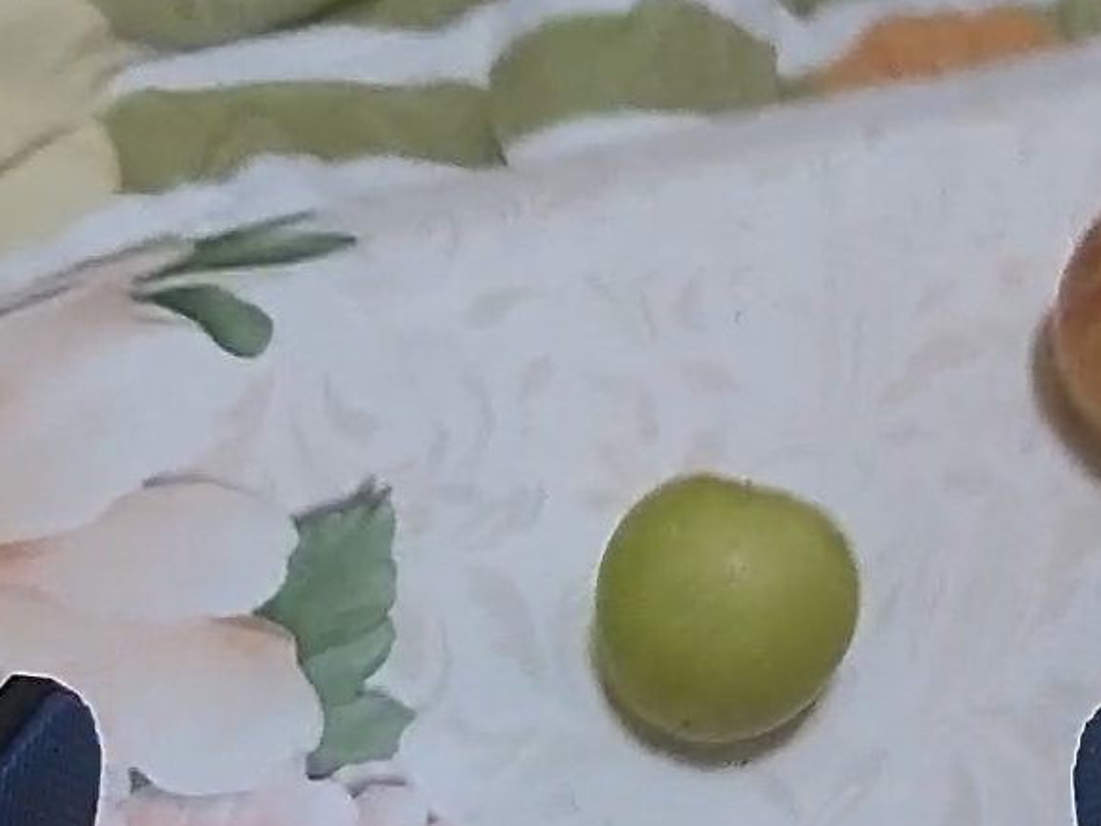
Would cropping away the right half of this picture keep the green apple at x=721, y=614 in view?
no
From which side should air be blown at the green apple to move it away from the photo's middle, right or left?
left
